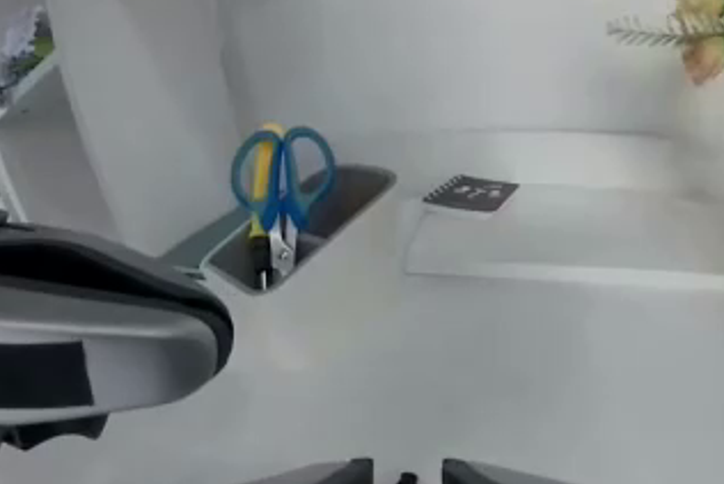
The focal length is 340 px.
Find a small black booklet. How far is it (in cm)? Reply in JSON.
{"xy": [463, 193], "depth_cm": 37.1}
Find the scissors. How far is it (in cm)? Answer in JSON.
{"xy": [276, 203], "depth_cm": 21.8}
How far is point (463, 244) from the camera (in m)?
0.29
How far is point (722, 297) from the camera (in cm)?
22.0
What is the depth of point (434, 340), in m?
0.22
